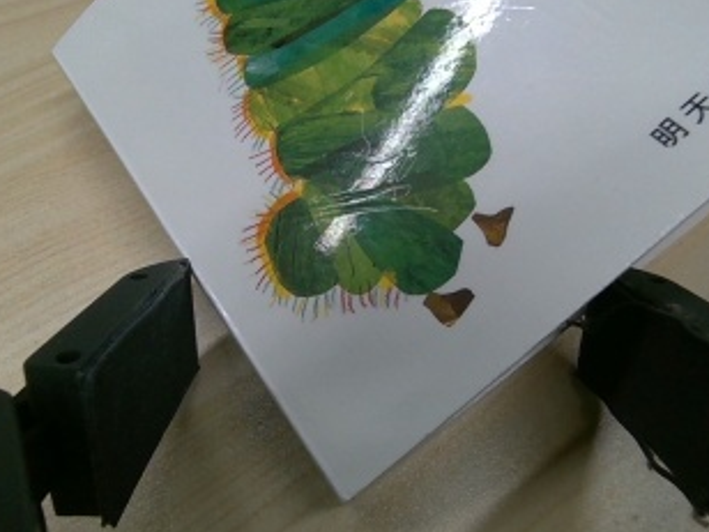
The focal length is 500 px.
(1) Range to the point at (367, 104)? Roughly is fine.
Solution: about 3 inches
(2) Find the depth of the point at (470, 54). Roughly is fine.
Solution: about 4 inches
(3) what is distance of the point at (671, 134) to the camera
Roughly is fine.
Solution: about 3 inches
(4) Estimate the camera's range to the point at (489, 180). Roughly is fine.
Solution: about 3 inches
